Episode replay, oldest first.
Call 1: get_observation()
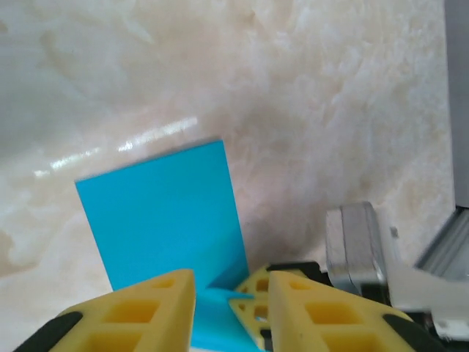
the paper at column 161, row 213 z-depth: 7.1 inches
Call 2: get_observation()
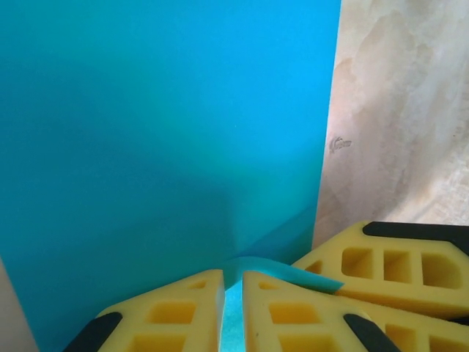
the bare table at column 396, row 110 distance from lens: 5.3 inches
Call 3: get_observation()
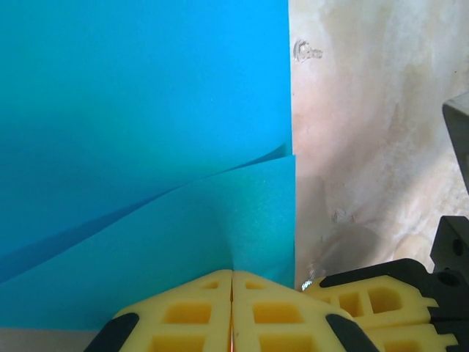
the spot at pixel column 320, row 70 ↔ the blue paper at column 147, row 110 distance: 2.5 inches
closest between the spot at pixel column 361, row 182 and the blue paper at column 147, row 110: the blue paper at column 147, row 110
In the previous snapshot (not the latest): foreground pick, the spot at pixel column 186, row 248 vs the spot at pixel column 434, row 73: the spot at pixel column 186, row 248
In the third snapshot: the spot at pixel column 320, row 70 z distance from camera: 3.8 inches
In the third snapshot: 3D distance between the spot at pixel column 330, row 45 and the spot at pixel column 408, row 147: 3.6 inches
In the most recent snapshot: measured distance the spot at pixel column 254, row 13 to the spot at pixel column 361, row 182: 3.6 inches
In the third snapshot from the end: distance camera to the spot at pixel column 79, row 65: 5.7 inches
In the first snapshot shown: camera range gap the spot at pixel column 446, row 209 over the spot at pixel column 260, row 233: 10.2 inches
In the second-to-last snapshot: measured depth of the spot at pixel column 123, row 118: 2.4 inches
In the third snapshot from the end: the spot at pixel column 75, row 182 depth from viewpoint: 5.9 inches
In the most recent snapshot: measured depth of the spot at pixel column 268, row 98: 3.4 inches
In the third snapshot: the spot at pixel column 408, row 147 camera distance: 6.2 inches
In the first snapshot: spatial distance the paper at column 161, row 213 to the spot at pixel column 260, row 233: 3.5 inches
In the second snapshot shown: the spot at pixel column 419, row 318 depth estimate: 2.8 inches
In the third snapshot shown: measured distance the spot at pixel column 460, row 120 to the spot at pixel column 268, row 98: 2.1 inches
